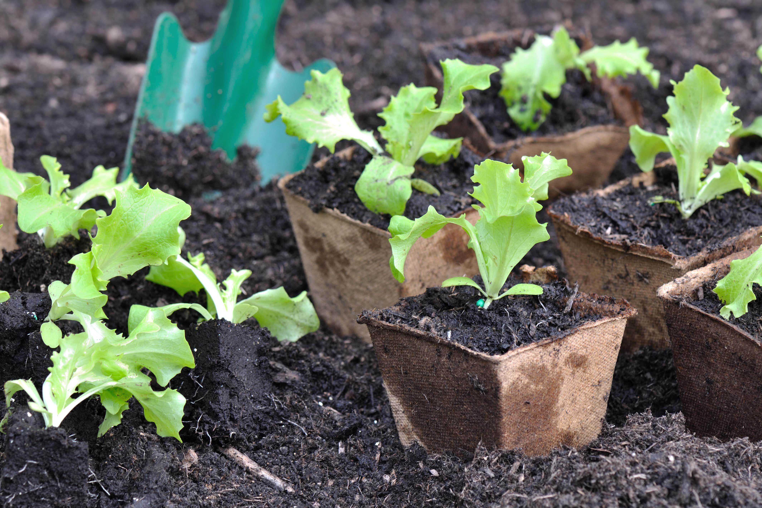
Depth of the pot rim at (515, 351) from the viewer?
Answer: About 0.353 m.
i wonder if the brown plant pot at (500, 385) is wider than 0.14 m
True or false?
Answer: False.
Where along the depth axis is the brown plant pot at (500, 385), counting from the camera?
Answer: About 0.354 m.
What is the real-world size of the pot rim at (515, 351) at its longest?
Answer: About 0.099 m.
